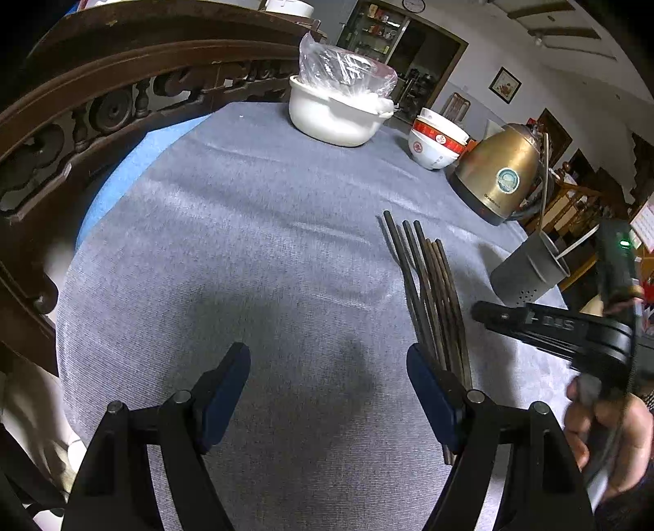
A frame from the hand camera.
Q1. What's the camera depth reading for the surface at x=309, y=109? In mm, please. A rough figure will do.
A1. 311

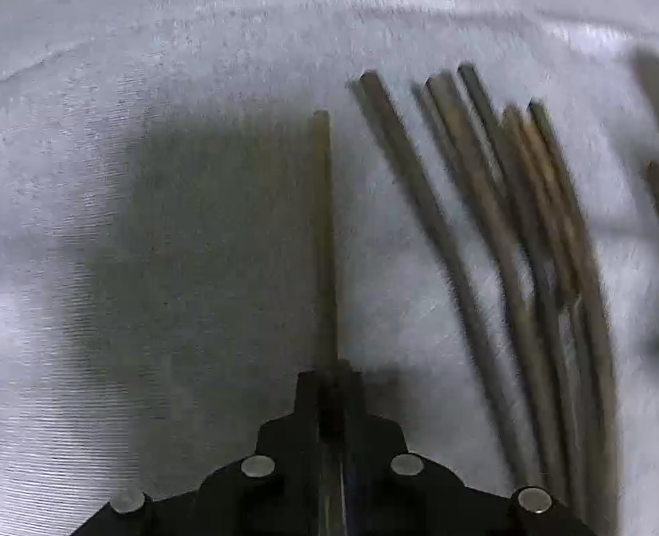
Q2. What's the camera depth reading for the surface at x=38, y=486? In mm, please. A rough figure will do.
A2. 106

